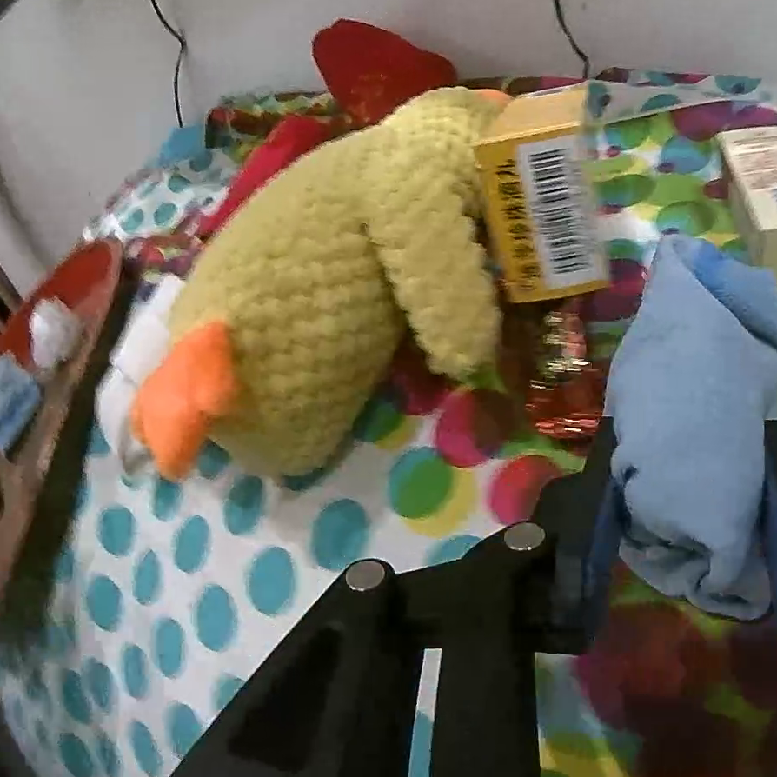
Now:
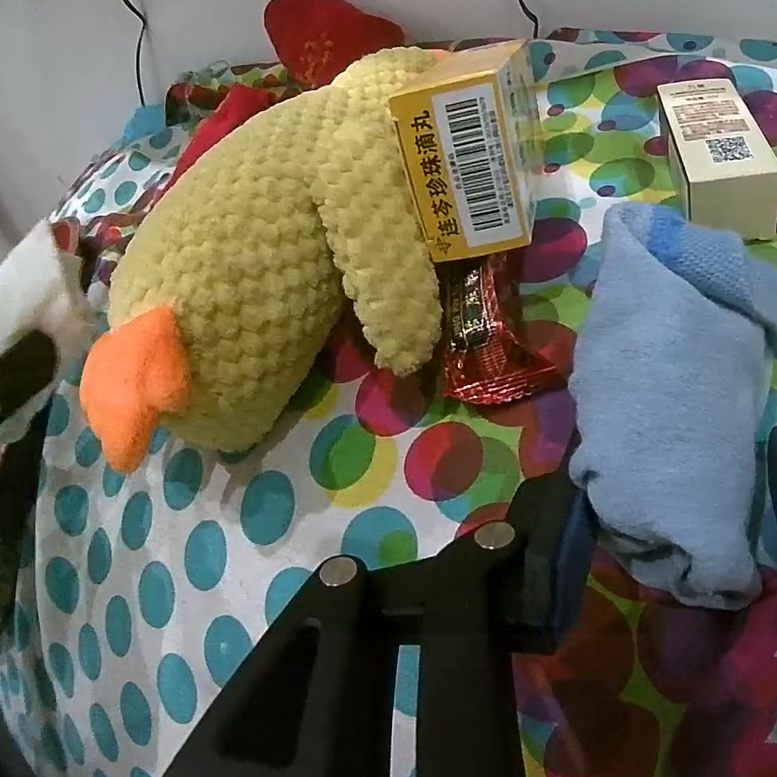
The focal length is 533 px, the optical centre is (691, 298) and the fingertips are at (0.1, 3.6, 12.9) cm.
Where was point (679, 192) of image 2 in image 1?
[743, 237]
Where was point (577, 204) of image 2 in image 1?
[642, 246]
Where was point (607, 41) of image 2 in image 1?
[660, 83]
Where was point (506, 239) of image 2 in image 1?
[586, 282]
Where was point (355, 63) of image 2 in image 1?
[414, 99]
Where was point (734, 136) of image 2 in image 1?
out of view
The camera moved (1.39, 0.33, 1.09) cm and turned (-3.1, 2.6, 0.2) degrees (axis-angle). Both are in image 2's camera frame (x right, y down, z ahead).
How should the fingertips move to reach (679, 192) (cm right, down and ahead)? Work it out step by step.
Match in image 1: (743, 237)
Lens distortion: small
With the camera's turn undone = (743, 237) rotated by (3.1, -2.6, -0.2) degrees = (719, 208)
Parallax in x = 719 − 679 = 40 px
Pixels from centre = 719 − 691 = 28 px
Depth = (focal length × move right − pixels from centre × move ahead) / parallax = (533 × 1.39 − 28 × 1.09) / 40 = (740.87 − 30.52) / 40 = 710.35 / 40 = 17.8 cm
Right of the camera = (x − centre x) × depth / focal length = (679 − 691) × 17.8 / 533 = -0.4 cm
Down from the camera = (y − centre y) × depth / focal length = (192 − 298) × 17.8 / 533 = -3.5 cm
From the fingertips = (right, down, depth) − fingertips = (-0.4, -3.5, 17.8) − (0.1, 3.6, 12.9) = (-0.5, -7.1, 4.9) cm
Would closing now pinch that exact spot? no
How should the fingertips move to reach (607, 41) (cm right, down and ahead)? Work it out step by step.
Match in image 1: (660, 83)
Lens distortion: too large to triangulate
Estimated depth ≈ 26.8 cm
Right of the camera ≈ -4.6 cm
Down from the camera ≈ -14.3 cm
From the fingertips = (right, down, depth) − fingertips = (-4.6, -14.3, 26.8) − (0.1, 3.6, 12.9) = (-4.7, -17.9, 13.9) cm
Would closing now pinch that exact spot? no
